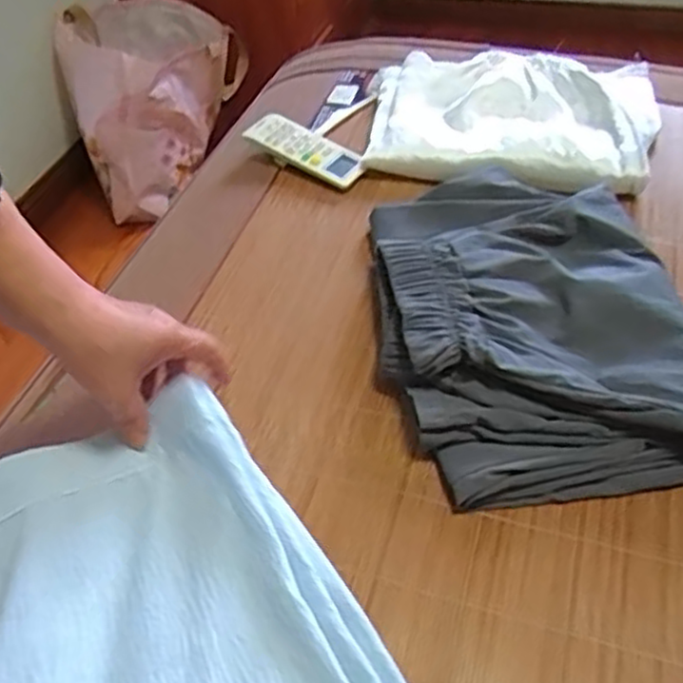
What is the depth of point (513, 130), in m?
0.70
